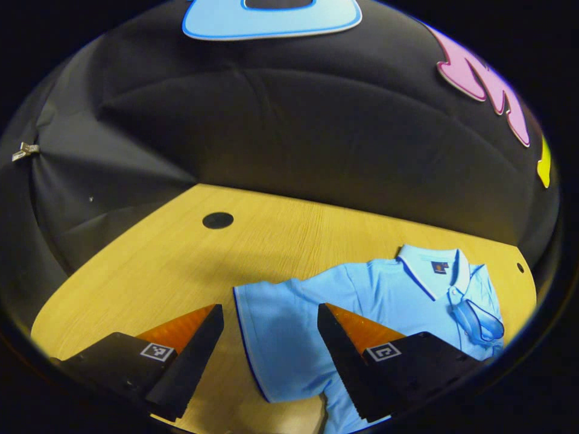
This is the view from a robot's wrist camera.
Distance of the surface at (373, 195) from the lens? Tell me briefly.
Close to 33.3 centimetres.

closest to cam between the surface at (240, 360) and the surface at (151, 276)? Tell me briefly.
The surface at (240, 360) is in front.

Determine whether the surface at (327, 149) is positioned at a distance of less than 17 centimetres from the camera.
nope

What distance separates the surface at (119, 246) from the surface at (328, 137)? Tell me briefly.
approx 36.4 centimetres

